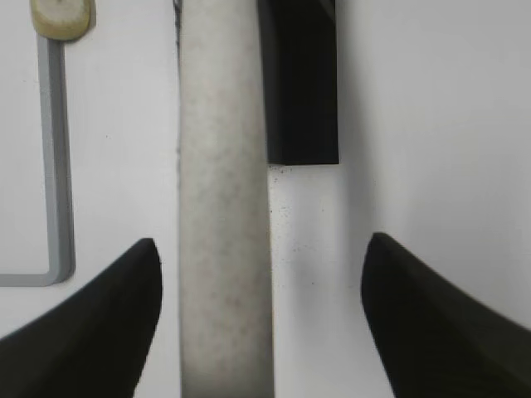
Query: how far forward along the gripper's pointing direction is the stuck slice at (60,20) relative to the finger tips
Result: 0.157 meters.
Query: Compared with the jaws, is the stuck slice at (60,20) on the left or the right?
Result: Left.
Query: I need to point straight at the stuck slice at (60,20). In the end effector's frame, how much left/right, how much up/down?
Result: 0.113 meters left / 0.061 meters up.
